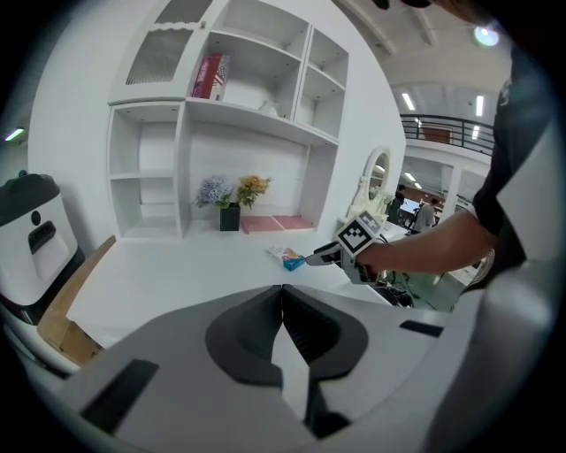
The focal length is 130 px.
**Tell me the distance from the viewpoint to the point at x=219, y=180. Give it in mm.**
409 millimetres

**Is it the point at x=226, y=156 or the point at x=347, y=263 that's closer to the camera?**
The point at x=347, y=263

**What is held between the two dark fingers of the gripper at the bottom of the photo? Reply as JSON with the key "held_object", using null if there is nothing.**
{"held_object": null}

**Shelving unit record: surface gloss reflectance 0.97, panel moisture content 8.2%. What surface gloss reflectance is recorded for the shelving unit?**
0.97

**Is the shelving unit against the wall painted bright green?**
No, the shelving unit is white.

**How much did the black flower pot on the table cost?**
The photo doesn't show what the pot cost, so I can't tell.

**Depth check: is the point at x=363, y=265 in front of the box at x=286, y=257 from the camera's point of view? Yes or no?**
Yes

